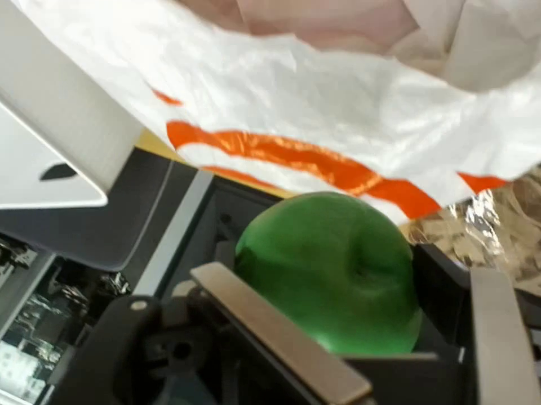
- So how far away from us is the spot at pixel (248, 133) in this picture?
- 25.6 centimeters.
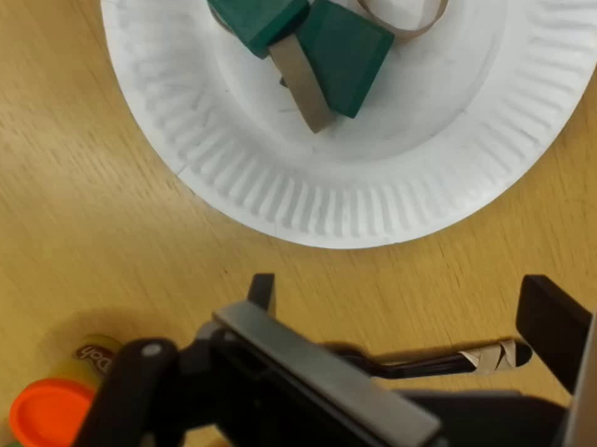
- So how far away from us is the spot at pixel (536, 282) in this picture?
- 14.9 centimeters.
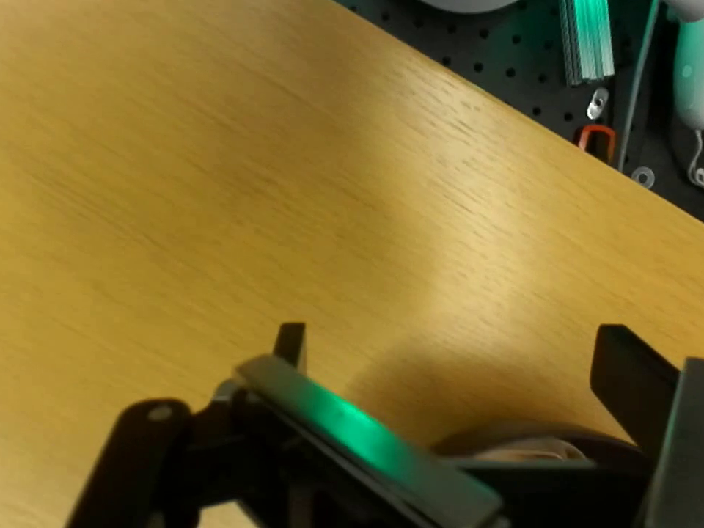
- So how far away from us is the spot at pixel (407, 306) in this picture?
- 27.8 centimeters.
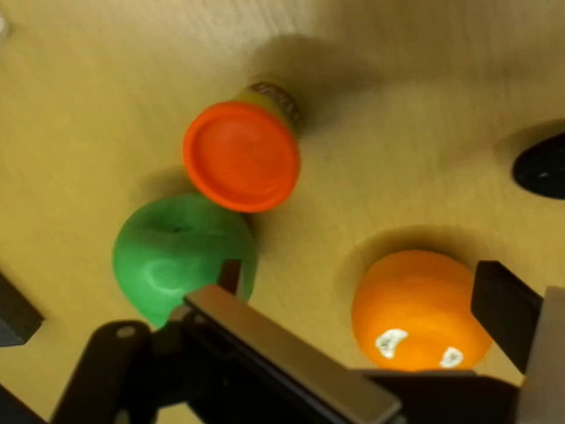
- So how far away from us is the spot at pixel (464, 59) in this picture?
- 18.8 centimeters.
